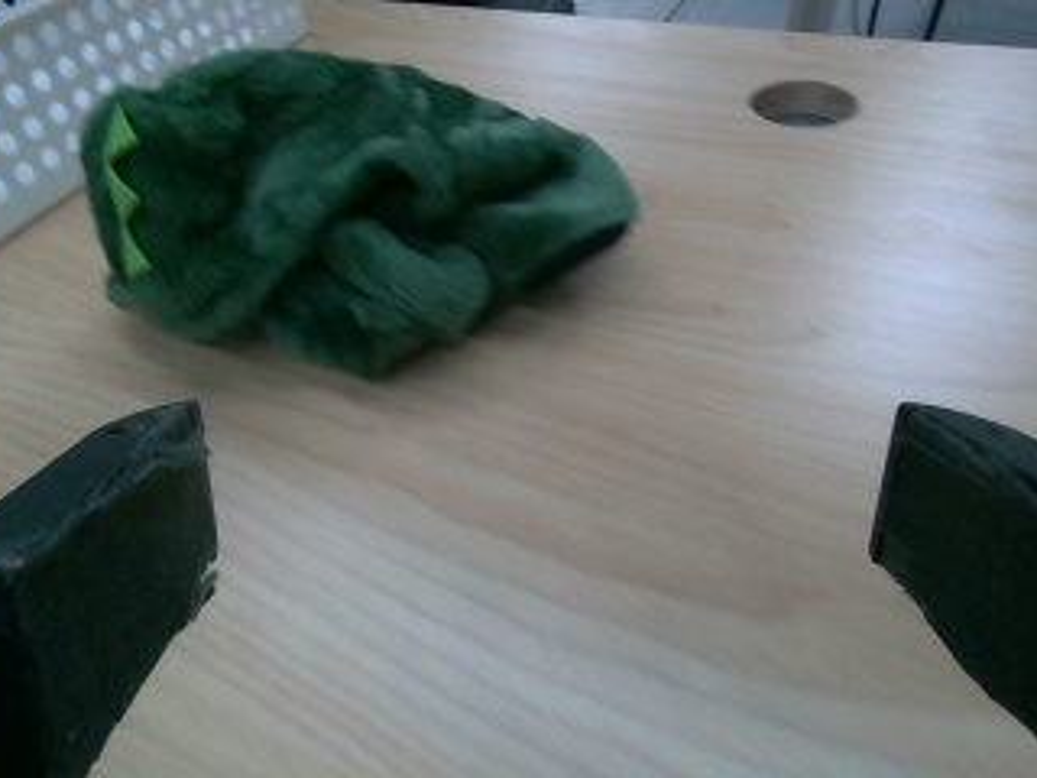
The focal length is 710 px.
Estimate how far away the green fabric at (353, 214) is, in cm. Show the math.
Physical size: about 16.5 cm
Opposite edges: (81, 156), (579, 262)
Size in pixels = sqrt((579 - 81)^2 + (262 - 156)^2) = 509 px
Depth = focal length * physical size / size in pixels = 710 * 16.5 / 509 = 23.0 cm
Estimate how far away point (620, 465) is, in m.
0.21
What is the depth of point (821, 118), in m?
0.33
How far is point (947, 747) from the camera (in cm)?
14.9
